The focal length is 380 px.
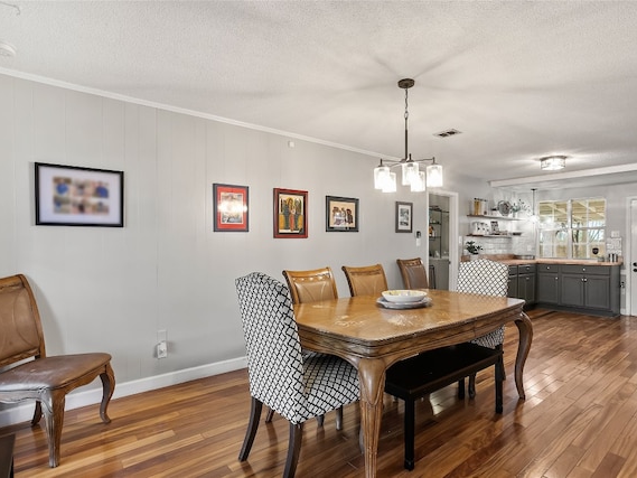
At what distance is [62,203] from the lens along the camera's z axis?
107 inches

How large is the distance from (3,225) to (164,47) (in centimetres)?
155

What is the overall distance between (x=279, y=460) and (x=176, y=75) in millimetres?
2420

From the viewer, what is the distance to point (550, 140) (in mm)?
3943

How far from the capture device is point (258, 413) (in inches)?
82.0

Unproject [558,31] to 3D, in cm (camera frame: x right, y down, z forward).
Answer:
(123, -107, 192)

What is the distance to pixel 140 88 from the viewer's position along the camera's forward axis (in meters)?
2.78

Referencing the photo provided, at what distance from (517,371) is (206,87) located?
121 inches

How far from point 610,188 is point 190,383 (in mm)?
6984

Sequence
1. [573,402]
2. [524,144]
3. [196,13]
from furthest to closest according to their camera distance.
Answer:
[524,144], [573,402], [196,13]

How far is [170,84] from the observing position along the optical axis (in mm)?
2692

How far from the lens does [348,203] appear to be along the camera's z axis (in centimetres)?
436

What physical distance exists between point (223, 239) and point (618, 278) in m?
6.15

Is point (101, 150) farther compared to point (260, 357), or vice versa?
point (101, 150)

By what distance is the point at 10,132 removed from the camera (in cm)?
255

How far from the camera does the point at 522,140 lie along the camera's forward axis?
13.1ft

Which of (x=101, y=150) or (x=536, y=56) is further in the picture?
(x=101, y=150)

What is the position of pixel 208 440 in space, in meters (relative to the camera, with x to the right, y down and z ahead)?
(-0.65, 1.19, 2.29)

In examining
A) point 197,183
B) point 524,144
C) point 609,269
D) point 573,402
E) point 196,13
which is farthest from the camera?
point 609,269

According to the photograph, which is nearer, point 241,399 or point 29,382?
point 29,382

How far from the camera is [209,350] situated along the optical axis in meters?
3.41

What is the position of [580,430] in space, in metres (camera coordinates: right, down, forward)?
(1.62, 1.19, 2.30)

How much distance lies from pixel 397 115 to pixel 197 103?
1.65 metres
